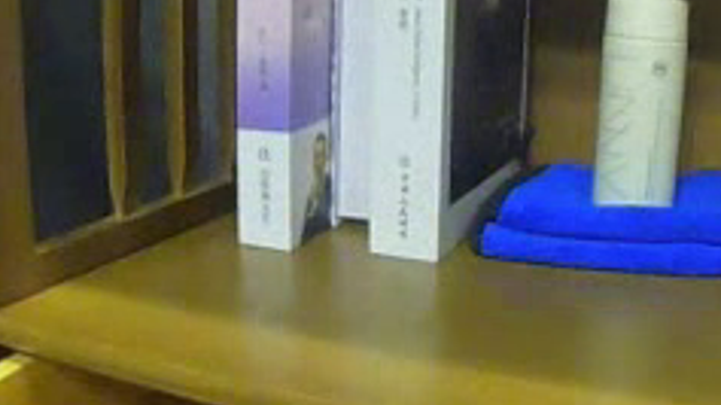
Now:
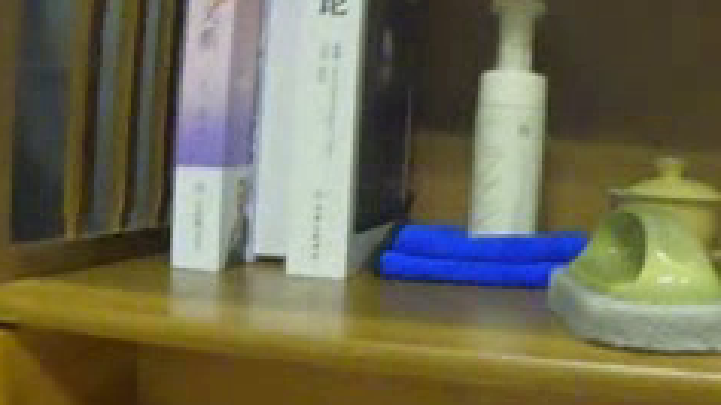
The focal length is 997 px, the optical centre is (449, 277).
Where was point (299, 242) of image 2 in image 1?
[385, 215]
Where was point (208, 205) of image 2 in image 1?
[276, 174]
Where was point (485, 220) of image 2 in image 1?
[613, 176]
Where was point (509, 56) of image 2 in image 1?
out of view
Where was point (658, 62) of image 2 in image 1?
out of view
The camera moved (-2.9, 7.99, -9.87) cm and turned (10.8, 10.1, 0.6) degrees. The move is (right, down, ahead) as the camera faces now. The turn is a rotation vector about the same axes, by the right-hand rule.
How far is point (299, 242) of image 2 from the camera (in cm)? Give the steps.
In image 1: (385, 215)
Lens distortion: too large to triangulate
Depth ≈ 56.1 cm
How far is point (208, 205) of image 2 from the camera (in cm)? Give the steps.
In image 1: (276, 174)
Lens distortion: too large to triangulate
Depth ≈ 55.4 cm
